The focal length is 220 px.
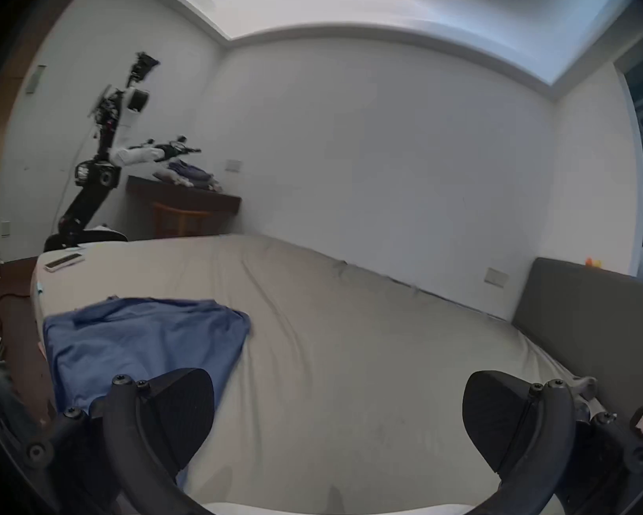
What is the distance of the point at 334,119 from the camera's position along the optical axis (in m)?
1.474

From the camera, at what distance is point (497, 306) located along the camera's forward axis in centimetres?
120.5

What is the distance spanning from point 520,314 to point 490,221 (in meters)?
0.695

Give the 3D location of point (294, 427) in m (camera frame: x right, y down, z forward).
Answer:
(-0.044, 0.243, 0.263)

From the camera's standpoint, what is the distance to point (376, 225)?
1.452m

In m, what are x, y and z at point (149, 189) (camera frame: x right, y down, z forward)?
(-1.348, -0.529, 1.383)

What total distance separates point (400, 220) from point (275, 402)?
4.368ft

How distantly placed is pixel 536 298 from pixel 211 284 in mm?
1747

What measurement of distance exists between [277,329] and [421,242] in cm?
117.0

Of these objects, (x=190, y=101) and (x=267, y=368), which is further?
(x=190, y=101)

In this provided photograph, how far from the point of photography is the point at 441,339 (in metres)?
0.714

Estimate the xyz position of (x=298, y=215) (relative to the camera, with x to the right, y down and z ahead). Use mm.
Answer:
(-174, -311, 1628)

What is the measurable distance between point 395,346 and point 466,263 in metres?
1.021

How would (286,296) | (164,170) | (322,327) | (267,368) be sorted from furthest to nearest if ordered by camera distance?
(164,170)
(286,296)
(322,327)
(267,368)

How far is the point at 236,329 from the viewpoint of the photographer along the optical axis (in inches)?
17.98

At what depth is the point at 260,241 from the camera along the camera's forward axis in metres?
1.451

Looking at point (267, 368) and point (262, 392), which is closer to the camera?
point (262, 392)

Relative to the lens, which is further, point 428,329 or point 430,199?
point 430,199

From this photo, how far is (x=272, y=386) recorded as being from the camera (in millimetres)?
333

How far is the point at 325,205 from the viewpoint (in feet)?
5.103

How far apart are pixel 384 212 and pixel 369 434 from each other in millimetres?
1335

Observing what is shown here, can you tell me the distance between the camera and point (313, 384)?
0.367m

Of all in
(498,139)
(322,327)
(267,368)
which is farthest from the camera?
(498,139)
